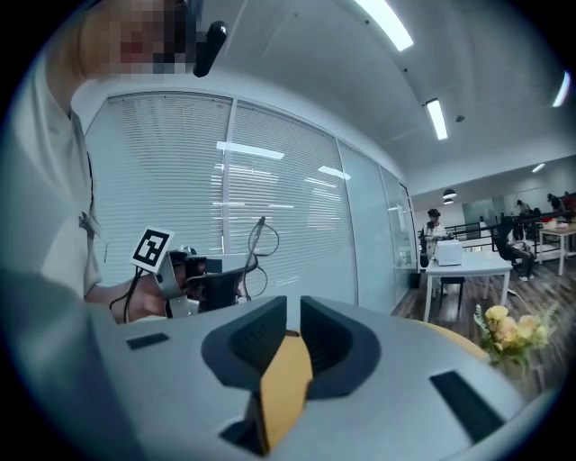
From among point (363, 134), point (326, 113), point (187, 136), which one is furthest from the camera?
point (363, 134)

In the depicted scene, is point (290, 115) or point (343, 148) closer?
point (290, 115)

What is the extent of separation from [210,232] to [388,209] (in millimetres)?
2308

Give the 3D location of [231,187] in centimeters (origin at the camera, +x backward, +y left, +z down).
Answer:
(-72.2, 35.1, -23.4)

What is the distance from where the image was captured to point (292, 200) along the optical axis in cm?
92.7

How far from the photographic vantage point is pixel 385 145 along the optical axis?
8.075 ft

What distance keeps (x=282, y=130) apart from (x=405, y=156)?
4.034 m

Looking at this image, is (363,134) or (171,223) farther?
(363,134)

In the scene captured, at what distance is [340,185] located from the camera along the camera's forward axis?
1.241 metres

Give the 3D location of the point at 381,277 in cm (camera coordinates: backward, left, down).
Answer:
(-149.6, -112.7, 63.0)

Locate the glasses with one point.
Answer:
(261, 236)

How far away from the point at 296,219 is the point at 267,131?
0.710m

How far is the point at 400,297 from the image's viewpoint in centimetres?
189.9

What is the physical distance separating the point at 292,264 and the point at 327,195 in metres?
0.646

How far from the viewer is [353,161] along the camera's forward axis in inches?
57.52

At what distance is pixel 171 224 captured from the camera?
21.33 inches

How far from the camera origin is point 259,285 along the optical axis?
0.731m

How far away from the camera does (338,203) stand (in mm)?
1190
